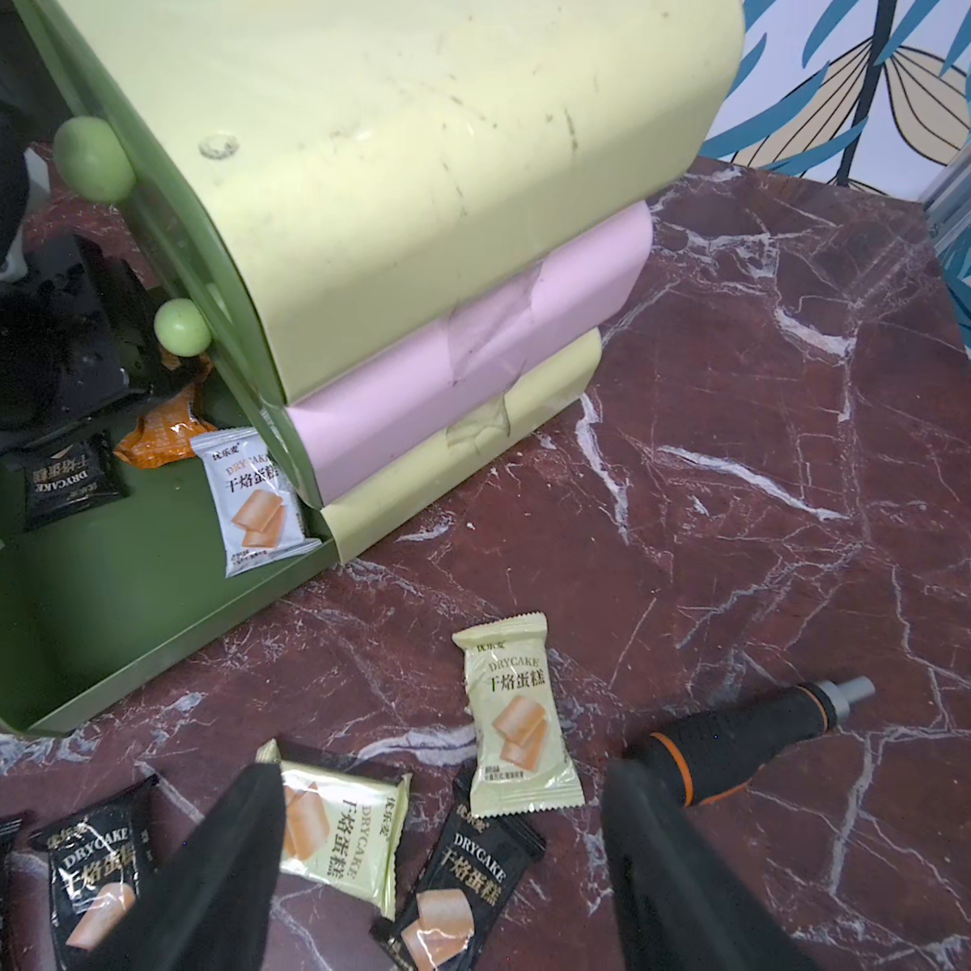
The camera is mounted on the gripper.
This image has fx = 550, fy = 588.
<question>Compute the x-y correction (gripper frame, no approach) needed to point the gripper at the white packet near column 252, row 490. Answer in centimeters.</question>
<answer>You'd move 11.2cm to the left and 5.9cm down.</answer>
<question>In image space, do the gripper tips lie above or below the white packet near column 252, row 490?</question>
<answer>The gripper tips appear below the white packet near column 252, row 490 in the image.</answer>
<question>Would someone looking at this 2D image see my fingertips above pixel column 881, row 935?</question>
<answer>Yes.</answer>
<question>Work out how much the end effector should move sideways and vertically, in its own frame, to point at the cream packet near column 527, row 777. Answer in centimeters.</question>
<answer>Shift 4.1cm to the right and 15.4cm down.</answer>
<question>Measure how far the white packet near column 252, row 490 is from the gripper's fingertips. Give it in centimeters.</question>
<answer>Estimated at 25.0cm.</answer>
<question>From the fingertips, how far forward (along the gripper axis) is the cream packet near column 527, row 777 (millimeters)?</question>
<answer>I'd say 116mm.</answer>
